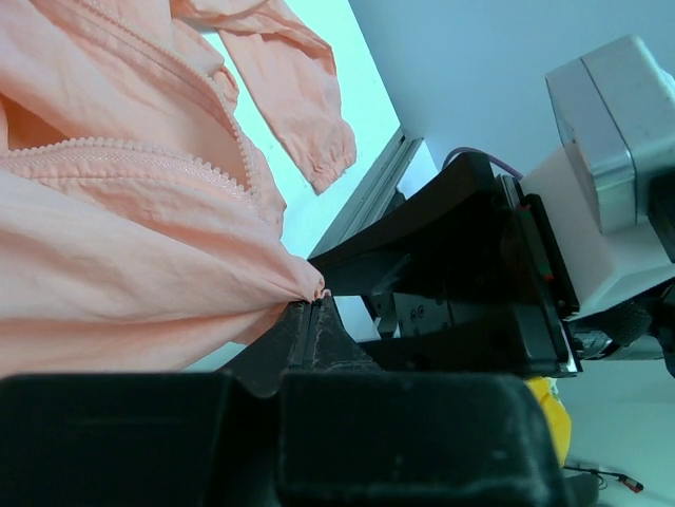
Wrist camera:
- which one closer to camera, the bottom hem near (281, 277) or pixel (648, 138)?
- pixel (648, 138)
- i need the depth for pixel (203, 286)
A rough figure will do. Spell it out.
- one hundred thirty millimetres
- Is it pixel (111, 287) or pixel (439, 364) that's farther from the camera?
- pixel (439, 364)
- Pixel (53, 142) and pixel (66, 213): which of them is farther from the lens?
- pixel (53, 142)
